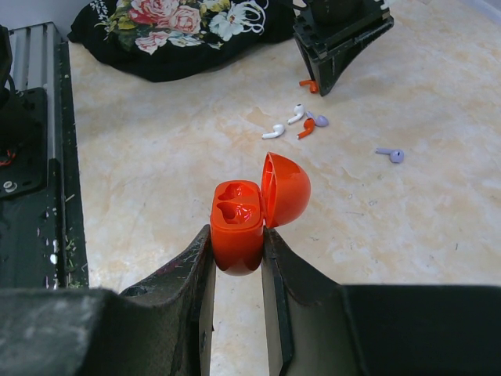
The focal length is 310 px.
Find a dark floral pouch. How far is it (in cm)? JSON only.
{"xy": [159, 41], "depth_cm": 45.6}
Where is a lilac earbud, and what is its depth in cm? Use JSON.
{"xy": [395, 154], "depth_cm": 36.5}
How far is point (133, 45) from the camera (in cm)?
45.6
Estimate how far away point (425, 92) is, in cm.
43.4
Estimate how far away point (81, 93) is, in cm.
47.2
